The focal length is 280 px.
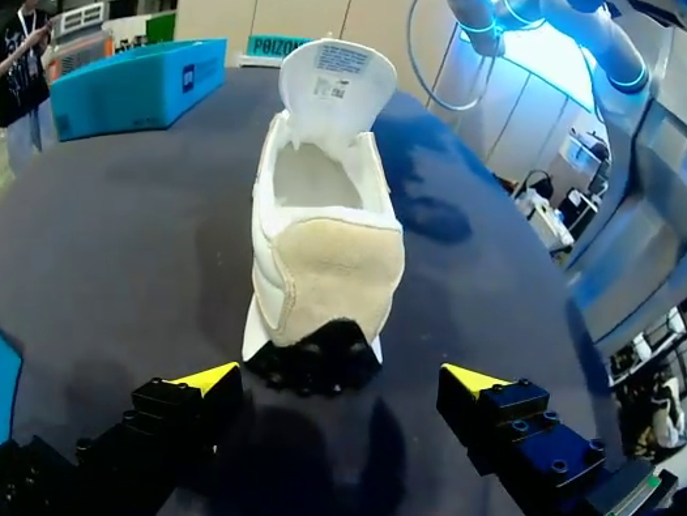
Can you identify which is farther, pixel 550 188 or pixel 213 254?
pixel 550 188

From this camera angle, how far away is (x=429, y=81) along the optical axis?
177.7 cm

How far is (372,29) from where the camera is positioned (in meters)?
1.554

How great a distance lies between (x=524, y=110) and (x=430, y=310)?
2648mm

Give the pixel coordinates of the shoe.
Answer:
[320,205]

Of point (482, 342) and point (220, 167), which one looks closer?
point (482, 342)

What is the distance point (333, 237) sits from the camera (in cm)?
10.1

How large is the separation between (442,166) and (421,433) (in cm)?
43.3

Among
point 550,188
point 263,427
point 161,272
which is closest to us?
point 263,427

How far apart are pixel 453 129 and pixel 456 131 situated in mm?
27

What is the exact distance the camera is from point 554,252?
5.984 feet

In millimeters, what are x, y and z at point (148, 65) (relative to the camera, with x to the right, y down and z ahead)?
(-305, -304, 270)

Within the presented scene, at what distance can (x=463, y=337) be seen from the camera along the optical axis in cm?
21.8

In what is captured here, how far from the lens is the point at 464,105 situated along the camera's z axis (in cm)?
188.0

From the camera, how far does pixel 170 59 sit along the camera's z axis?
289mm

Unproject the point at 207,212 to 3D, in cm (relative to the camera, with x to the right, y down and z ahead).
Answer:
(-13.7, -4.6, 25.1)

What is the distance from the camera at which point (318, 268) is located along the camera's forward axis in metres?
0.106
